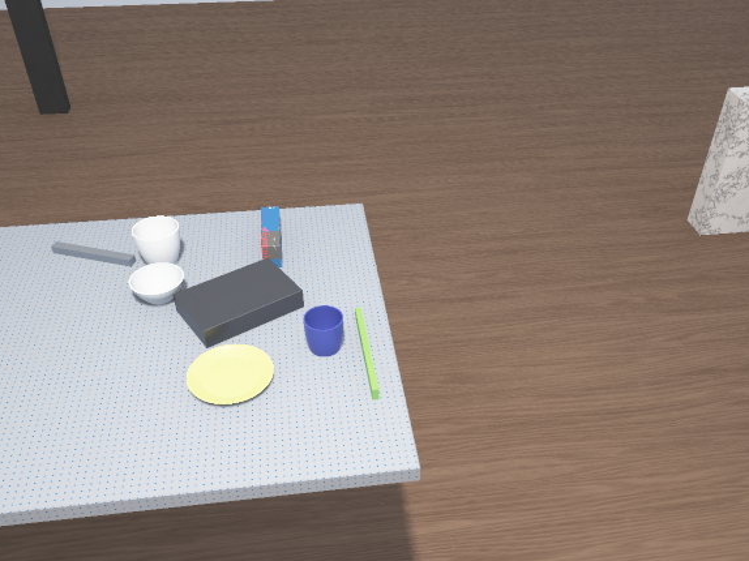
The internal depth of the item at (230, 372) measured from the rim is 0.009 meters.
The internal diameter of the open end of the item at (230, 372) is 0.127 meters.
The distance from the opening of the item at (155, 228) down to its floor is 0.067 meters.
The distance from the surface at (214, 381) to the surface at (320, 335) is 0.177 meters.
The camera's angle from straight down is 53°.
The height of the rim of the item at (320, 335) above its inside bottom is 0.055 meters.
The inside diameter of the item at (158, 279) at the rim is 0.087 meters.
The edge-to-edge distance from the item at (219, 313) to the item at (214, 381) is 0.018 meters.
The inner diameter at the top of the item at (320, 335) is 0.059 meters.
